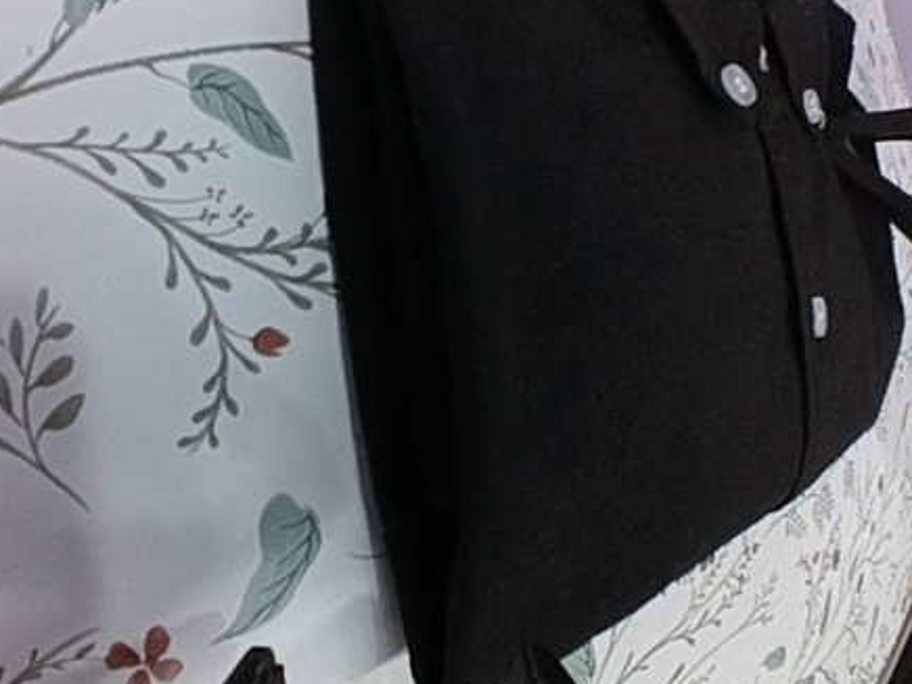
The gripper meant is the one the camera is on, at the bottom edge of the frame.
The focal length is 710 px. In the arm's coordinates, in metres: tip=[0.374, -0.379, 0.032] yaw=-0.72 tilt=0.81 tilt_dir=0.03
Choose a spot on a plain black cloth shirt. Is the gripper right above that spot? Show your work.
Plain black cloth shirt: at (620, 279)
Going straight down, the gripper lands at: (295, 620)
Error right in the picture: about 0.070 m
Error up in the picture: about 0.064 m
Picture right, in the arm's axes = (cos(yaw), sin(yaw)) = (cos(-0.72), sin(-0.72)) = (0.752, -0.659)
Picture up, in the arm's axes = (-sin(yaw), cos(yaw)) = (0.659, 0.752)
Move = error right * picture right + error up * picture up = 0.070 * (0.752, -0.659) + 0.064 * (0.659, 0.752) = (0.095, 0.002) m
Target = tip + move = (0.374, -0.379) + (0.095, 0.002) = (0.469, -0.377) m
Length of the move = sqrt(0.095^2 + 0.002^2) = 0.095 m
Lined up (within 0.02 m)? 0.095 >= 0.02, so no
